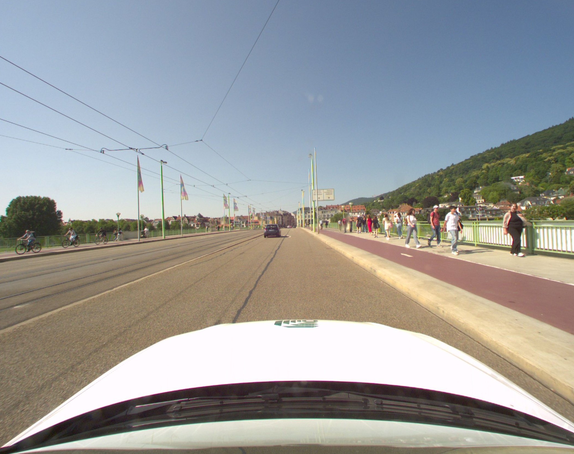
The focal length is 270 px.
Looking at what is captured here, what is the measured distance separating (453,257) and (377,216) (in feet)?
36.7

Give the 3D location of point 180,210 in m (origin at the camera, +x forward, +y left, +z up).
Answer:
(42.88, 17.00, 2.68)

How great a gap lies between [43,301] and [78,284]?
167 cm

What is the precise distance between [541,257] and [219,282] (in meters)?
8.85

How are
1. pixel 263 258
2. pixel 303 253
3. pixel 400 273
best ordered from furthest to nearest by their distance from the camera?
1. pixel 303 253
2. pixel 263 258
3. pixel 400 273

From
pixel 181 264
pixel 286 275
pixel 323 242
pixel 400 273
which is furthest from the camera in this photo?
pixel 323 242

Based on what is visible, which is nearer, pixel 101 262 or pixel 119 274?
pixel 119 274

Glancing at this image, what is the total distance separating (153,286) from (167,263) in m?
3.89

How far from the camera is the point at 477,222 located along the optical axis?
35.4 feet

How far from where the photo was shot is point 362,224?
2567 centimetres

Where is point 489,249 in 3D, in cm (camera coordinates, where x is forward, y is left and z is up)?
(951, -733, -79)

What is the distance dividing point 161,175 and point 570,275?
39990 mm

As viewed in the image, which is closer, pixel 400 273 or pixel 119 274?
pixel 400 273

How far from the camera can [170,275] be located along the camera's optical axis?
7.93 m

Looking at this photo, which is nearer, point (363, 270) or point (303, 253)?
point (363, 270)

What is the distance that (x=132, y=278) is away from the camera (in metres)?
7.66

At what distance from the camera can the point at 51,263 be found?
13009 millimetres

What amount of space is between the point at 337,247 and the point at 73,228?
969 inches

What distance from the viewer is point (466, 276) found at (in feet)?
18.7

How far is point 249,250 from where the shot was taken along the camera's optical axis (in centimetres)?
1468

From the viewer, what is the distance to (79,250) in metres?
21.9

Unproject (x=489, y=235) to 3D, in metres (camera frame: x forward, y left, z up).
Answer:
(10.17, -7.84, -0.31)

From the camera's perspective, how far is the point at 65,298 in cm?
577
